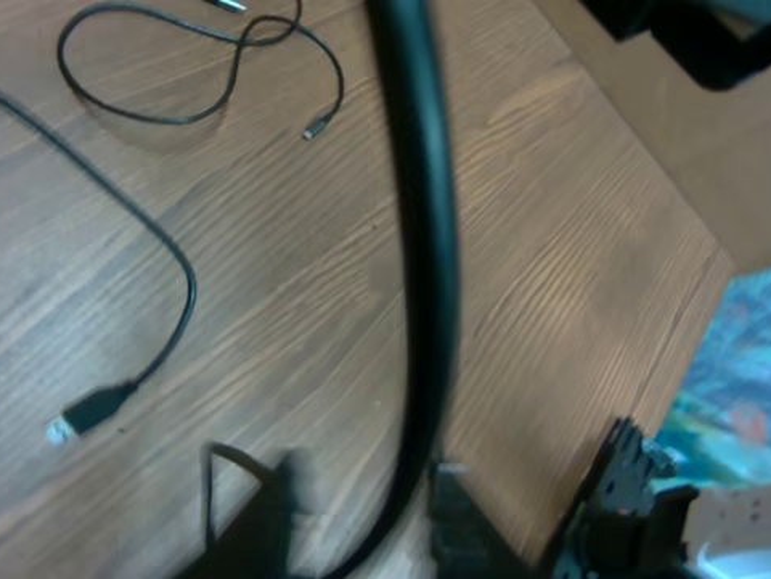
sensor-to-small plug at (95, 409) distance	385 mm
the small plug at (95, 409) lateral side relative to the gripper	Left
